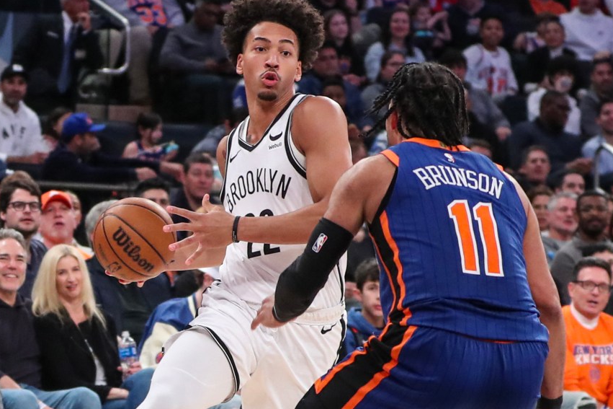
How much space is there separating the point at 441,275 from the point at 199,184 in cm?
1153

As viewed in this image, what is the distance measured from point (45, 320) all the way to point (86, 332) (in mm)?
380

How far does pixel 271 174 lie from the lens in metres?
9.08

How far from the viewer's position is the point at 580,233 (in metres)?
18.9

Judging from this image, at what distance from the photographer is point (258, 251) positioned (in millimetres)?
9030

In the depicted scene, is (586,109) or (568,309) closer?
(568,309)

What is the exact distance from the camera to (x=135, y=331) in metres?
15.9

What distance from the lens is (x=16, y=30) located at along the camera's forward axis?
21548mm

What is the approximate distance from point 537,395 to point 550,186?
16028 mm

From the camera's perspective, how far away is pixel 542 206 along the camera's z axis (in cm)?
2054

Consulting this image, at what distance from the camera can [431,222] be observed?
7033mm

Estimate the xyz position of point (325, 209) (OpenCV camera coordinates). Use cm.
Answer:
(7, 2, 851)

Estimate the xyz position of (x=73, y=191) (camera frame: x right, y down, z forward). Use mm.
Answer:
(-1974, -110, 18849)

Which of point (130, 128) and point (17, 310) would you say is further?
point (130, 128)

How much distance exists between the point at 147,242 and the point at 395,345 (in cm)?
241

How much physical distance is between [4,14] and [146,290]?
6.08 metres

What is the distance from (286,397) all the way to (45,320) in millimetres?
5284

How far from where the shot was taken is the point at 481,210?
7.13m

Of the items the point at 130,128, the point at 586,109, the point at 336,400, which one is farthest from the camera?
the point at 586,109

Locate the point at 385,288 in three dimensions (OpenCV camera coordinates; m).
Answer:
(0.26, 0.28, 7.35)

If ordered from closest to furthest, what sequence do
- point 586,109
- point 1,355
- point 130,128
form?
point 1,355 → point 130,128 → point 586,109

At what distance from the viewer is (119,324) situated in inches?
617

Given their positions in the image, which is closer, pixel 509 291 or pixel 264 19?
pixel 509 291
